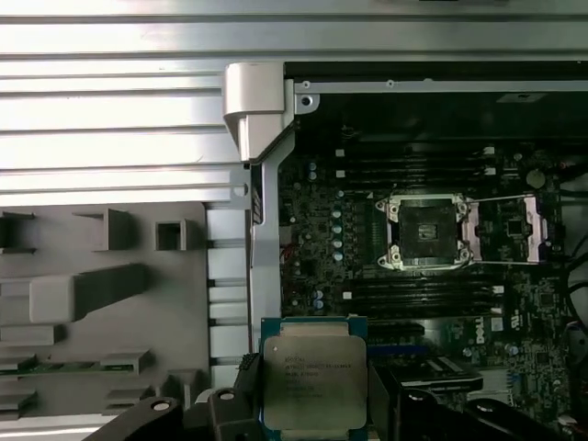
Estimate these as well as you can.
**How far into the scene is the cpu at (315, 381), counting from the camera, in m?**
The cpu at (315, 381) sits about 0.149 m away.

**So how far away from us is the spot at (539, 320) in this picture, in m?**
Its depth is about 0.365 m.

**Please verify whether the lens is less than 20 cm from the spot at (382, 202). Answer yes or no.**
No

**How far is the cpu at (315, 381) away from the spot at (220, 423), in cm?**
Around 6.3 cm, point to point.

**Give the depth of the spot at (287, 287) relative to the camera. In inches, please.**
It's about 13.8 in away.

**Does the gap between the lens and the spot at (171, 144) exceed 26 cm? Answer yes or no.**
Yes

